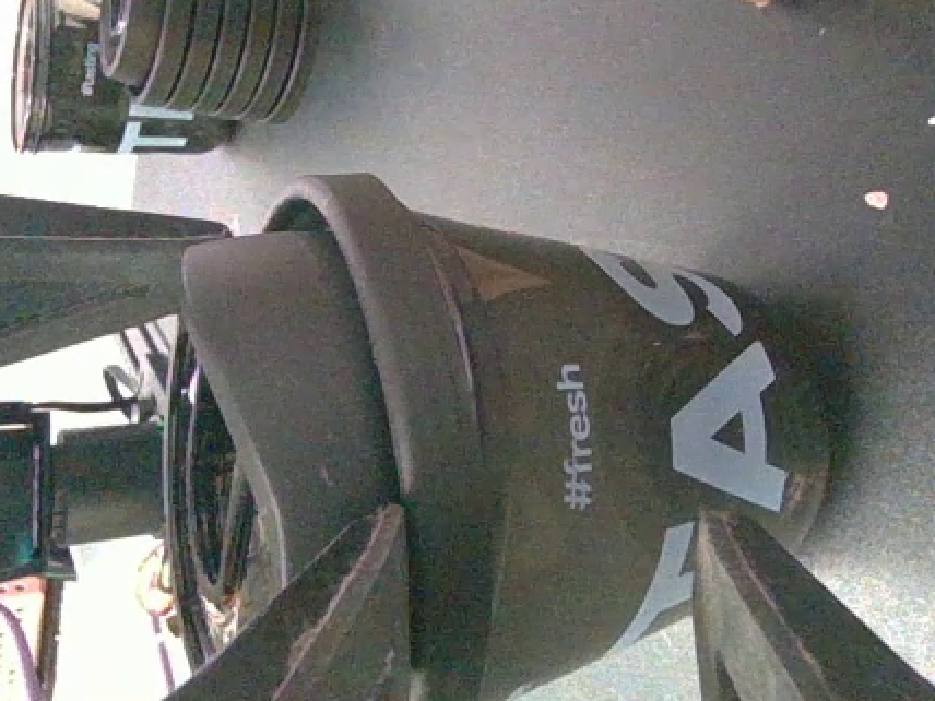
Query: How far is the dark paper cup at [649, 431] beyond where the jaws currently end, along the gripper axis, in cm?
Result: 2.6 centimetres
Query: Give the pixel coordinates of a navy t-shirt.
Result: Not found
